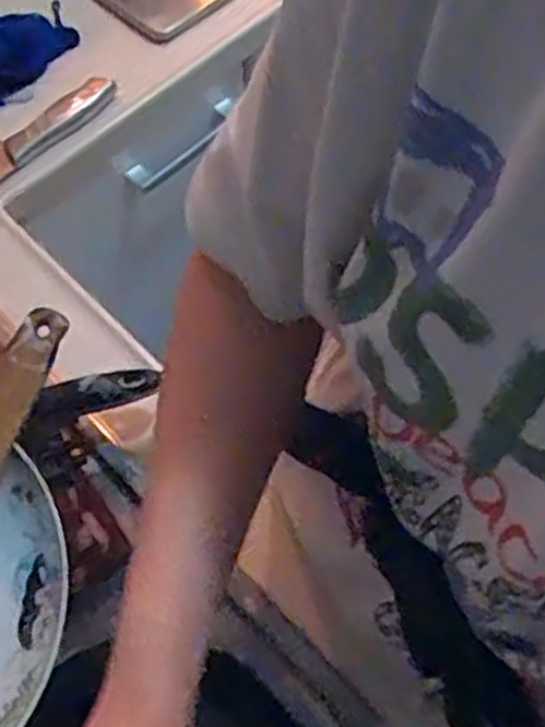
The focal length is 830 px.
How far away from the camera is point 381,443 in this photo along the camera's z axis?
331mm

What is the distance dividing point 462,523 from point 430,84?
16.5cm

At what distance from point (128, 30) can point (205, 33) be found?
84 millimetres

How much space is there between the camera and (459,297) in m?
0.257

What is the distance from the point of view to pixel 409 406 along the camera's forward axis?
29.9 centimetres

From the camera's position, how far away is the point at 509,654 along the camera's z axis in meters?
0.357

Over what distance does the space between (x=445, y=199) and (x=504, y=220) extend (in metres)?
0.028

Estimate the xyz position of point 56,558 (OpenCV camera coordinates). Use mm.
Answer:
(-125, 110, 493)

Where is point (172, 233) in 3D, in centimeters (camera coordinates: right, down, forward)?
(-12.0, -15.6, 97.4)

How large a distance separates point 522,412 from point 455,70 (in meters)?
0.106

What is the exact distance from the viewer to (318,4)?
27.0cm

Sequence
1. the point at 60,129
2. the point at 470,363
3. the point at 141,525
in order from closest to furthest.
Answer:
the point at 470,363, the point at 141,525, the point at 60,129

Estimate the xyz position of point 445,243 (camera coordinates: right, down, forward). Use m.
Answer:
(0.053, -0.038, 0.255)

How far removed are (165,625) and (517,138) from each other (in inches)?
9.79

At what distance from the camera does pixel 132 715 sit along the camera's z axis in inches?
13.54

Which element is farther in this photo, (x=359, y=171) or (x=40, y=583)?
(x=40, y=583)

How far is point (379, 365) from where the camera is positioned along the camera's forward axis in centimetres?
29.5

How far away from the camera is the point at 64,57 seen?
2.614ft

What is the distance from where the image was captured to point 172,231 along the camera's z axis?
97.0 cm

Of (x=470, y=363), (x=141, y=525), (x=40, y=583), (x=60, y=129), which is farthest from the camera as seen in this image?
(x=60, y=129)

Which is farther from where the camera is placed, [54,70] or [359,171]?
[54,70]

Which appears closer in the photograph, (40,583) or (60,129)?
(40,583)
